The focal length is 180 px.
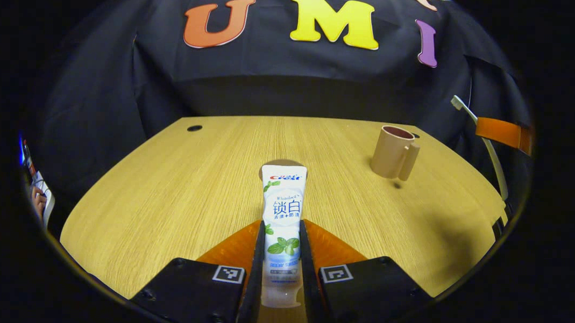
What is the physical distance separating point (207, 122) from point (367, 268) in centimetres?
58.5

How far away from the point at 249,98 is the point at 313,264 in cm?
57.7

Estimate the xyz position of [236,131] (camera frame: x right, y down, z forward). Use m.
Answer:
(-0.140, -0.094, 0.457)

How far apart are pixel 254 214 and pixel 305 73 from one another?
0.51 metres

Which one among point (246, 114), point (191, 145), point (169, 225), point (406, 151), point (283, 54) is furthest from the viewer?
point (246, 114)

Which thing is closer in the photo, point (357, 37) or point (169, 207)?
point (169, 207)

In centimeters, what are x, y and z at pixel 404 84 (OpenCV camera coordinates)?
(48.1, -35.0, 51.8)

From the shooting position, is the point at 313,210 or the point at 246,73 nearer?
the point at 313,210

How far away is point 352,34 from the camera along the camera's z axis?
0.42 m

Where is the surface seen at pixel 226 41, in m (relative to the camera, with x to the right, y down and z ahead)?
(-0.204, -0.460, 0.418)

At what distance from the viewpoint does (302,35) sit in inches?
16.88

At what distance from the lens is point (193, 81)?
0.48 meters

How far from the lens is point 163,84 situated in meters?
0.46

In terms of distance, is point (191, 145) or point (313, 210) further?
point (191, 145)

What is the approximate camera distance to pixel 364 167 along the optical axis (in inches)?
12.93

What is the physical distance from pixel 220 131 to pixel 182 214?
1.026ft

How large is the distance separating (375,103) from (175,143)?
704 mm

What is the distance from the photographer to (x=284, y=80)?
51.5 cm

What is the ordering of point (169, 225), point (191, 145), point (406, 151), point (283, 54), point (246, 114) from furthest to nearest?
point (246, 114)
point (283, 54)
point (191, 145)
point (406, 151)
point (169, 225)

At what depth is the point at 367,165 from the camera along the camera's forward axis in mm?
335

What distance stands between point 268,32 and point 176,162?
20.97 inches

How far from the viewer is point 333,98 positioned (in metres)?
0.56

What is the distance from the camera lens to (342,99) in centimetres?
56.5
